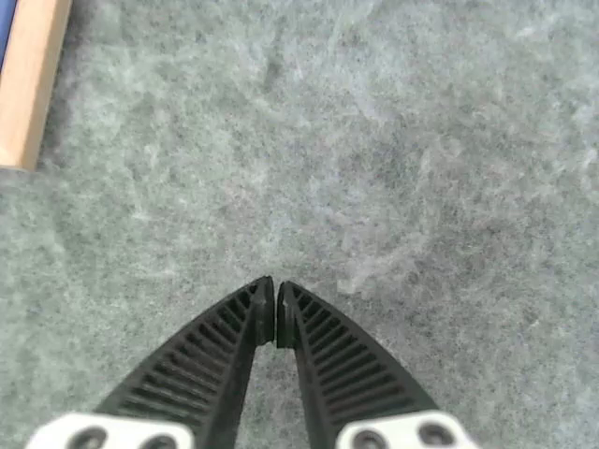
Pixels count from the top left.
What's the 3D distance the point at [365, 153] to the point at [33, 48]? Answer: approximately 0.100m
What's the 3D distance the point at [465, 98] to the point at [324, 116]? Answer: approximately 0.051m
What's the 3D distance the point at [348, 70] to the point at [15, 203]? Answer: approximately 0.108m
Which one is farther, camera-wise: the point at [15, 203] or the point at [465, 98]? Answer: the point at [465, 98]
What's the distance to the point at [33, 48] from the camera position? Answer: approximately 0.115m
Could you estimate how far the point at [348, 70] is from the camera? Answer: approximately 0.140m
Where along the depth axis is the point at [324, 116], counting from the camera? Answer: approximately 0.137m
